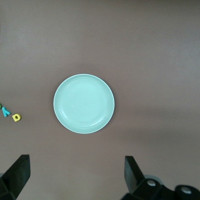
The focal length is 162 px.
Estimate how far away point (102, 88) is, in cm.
52.6
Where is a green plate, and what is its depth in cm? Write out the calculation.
Location: (84, 103)
Edge pixels: (53, 103), (114, 103)
Size in pixels = 114 - 53 = 61 px
Real size ≈ 20.0 cm
Distance = focal length · real size / size in pixels = 162 · 20.0 / 61 = 53.1 cm
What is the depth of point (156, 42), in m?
0.502
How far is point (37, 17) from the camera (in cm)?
50.6
